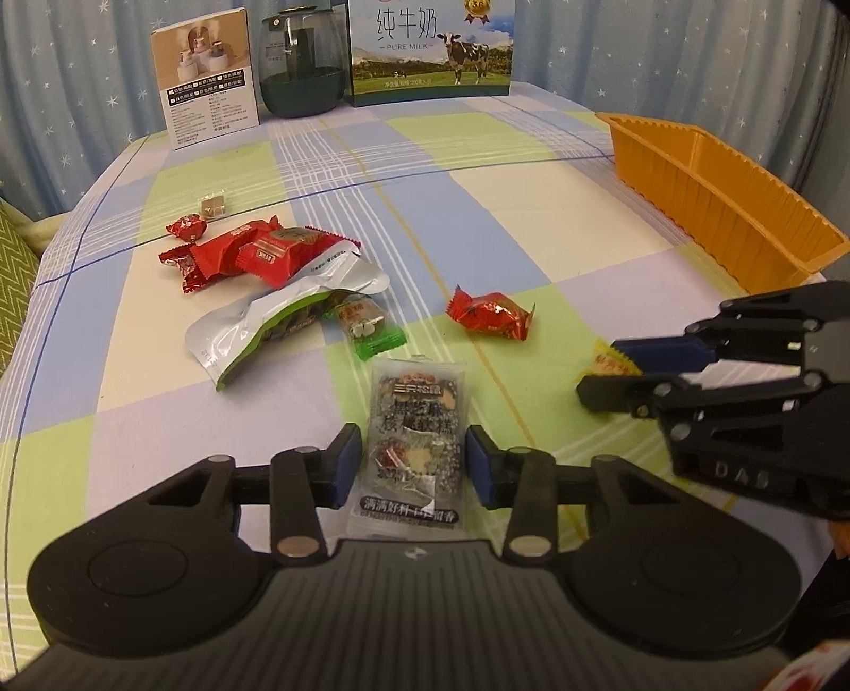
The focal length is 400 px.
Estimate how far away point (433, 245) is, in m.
0.27
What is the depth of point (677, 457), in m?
0.11
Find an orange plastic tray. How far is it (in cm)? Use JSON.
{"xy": [745, 217], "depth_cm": 21.1}
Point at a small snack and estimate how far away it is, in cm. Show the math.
Pixel: (491, 313)
Edges: (449, 303), (531, 321)
Apparent span = sqrt((531 - 449)**2 + (321 - 303)**2) = 84 px
Actual span ~ 4.5 cm
Distance from the camera = focal length * actual span / apparent span = 400 * 4.5 / 84 = 21.4 cm
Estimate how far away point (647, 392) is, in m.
0.14
